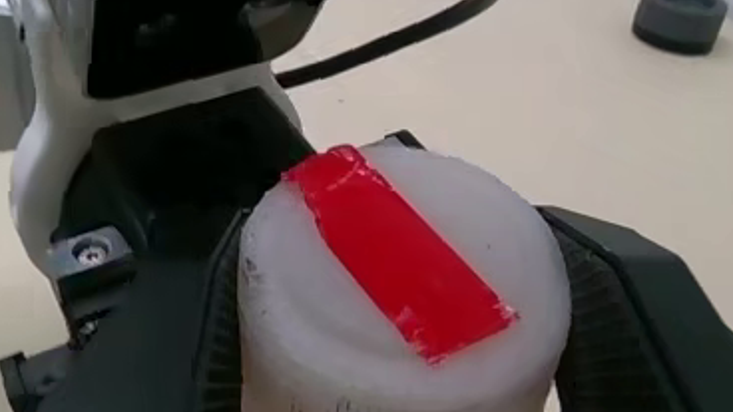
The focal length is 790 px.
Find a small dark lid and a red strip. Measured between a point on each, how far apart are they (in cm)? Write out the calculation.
Small dark lid: pixel (676, 14), depth ≈ 62.5 cm
Red strip: pixel (421, 283), depth ≈ 8.4 cm
Difference in the image plane ≈ 30.9 cm
Depth difference = 62.5 − 8.4 = 54.1 cm
Distance = √(difference in the image plane² + depth difference²) = √(30.9² + 54.1²) = 62.3 cm
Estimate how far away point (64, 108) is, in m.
0.165
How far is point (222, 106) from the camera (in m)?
0.176
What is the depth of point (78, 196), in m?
0.176
